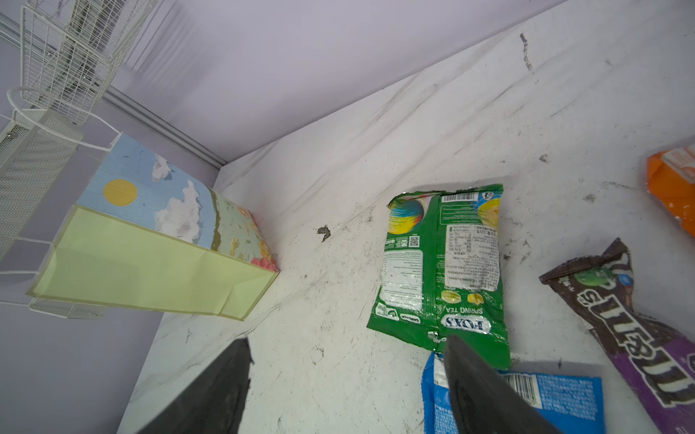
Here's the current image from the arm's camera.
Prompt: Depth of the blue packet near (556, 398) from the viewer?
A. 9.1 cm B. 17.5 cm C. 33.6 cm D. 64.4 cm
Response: B

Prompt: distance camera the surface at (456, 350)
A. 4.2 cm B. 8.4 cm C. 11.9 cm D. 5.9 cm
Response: B

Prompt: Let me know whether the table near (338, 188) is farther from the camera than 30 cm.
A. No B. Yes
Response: B

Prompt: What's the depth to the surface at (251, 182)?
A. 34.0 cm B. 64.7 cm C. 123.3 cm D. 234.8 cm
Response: B

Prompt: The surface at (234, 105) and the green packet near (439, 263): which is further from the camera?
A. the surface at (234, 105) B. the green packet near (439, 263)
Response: A

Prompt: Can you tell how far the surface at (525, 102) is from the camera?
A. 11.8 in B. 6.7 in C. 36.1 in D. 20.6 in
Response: A

